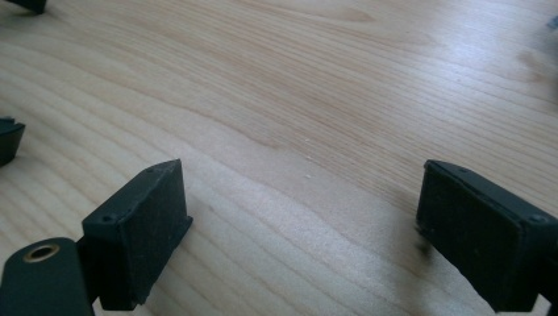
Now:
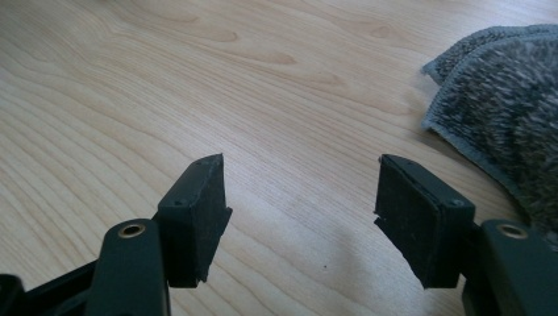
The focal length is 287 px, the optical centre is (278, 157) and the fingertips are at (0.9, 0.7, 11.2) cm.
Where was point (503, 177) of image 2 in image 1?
out of view
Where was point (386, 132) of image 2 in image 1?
[515, 102]
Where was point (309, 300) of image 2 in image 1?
out of view
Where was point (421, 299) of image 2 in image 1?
out of view
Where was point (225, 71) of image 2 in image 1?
[284, 30]
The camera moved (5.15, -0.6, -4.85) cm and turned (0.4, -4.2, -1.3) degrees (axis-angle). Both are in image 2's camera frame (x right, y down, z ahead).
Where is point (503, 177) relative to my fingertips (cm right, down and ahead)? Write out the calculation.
Same point in image 1: out of view, so can't triangulate
Depth by eye ~ 14.0 cm
Right of the camera = (x - centre x) * depth / focal length = (503 - 278) * 14.0 / 287 = 11.0 cm
Down from the camera = (y - centre y) * depth / focal length = (177 - 157) * 14.0 / 287 = 1.0 cm
Offset = (right, down, depth) - fingertips = (11.0, 1.0, 14.0) - (0.9, 0.7, 11.2) = (10.1, 0.3, 2.8) cm
Between the fingers? no
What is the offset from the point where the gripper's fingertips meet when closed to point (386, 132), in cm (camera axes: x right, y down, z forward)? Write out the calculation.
Same point in image 1: (515, 102)
Lens distortion: small
Corrected for the turn = (515, 102) rotated by (-0.4, 4.2, 1.3) degrees = (554, 106)
Shift in x = 554 - 386 = 168 px
Pixels from centre = 554 - 278 = 276 px
Depth = (focal length * move right - pixels from centre * move ahead) / shift = (287 * 5.15 - 276 * (-4.85)) / 168 = (1478.05 - (-1338.6)) / 168 = 2816.65 / 168 = 16.8 cm
Right of the camera = (x - centre x) * depth / focal length = (386 - 278) * 16.8 / 287 = 6.3 cm
Down from the camera = (y - centre y) * depth / focal length = (132 - 157) * 16.8 / 287 = -1.5 cm
Offset = (right, down, depth) - fingertips = (6.3, -1.5, 16.8) - (0.9, 0.7, 11.2) = (5.4, -2.2, 5.6) cm
Between the fingers? no
